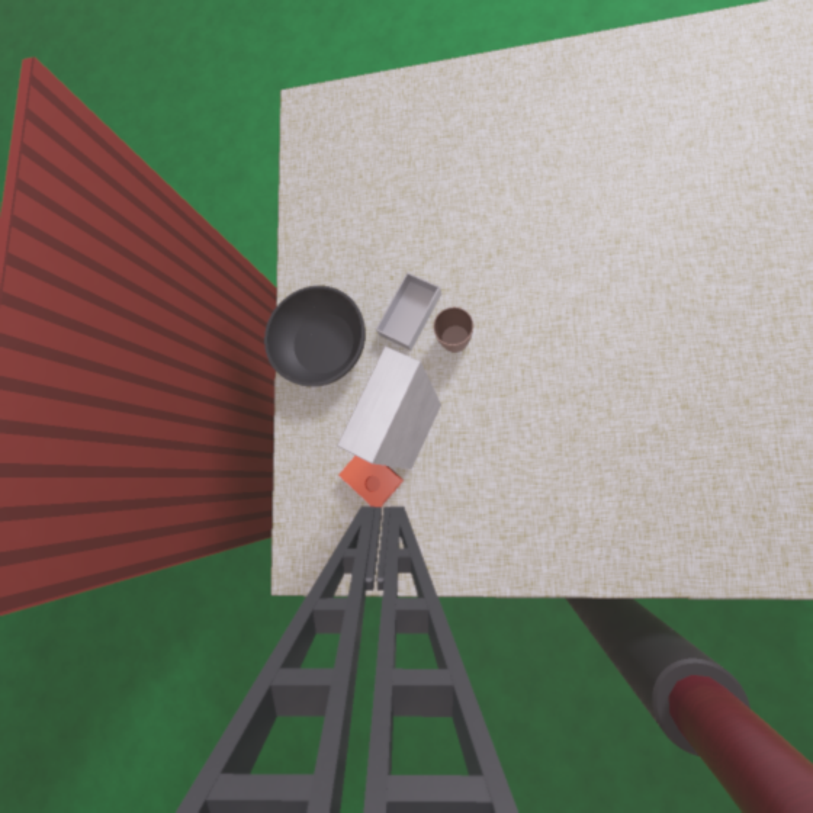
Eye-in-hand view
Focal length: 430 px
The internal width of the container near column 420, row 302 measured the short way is 45 millimetres.
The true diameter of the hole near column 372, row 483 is 19 millimetres.
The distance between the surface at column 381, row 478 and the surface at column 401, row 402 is 201 millimetres.
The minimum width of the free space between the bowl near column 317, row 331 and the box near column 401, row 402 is 81 millimetres.
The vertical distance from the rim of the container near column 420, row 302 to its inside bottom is 22 millimetres.
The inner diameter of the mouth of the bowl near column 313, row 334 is 124 millimetres.
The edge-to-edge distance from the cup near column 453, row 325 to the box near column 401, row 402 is 61 millimetres.
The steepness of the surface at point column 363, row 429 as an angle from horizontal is 0°.
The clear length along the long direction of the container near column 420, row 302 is 82 millimetres.
